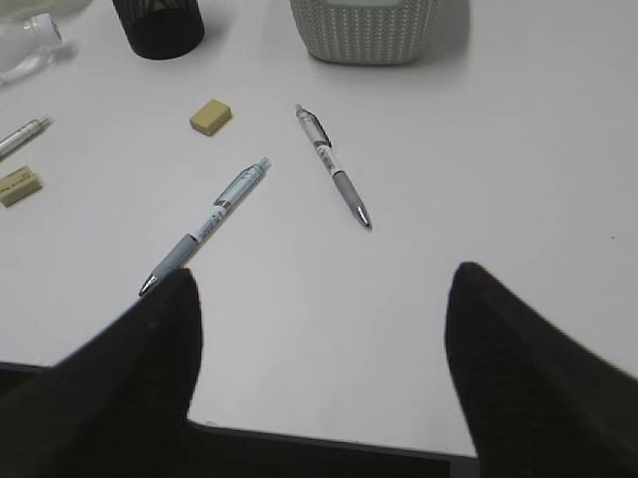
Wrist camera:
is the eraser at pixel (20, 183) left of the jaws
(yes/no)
yes
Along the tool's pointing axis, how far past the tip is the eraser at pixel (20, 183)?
30.4cm
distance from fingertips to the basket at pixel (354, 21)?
39.0cm
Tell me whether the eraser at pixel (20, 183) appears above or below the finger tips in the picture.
above
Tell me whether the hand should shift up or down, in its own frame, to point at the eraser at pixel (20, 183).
down
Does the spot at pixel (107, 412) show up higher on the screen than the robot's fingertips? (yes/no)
no
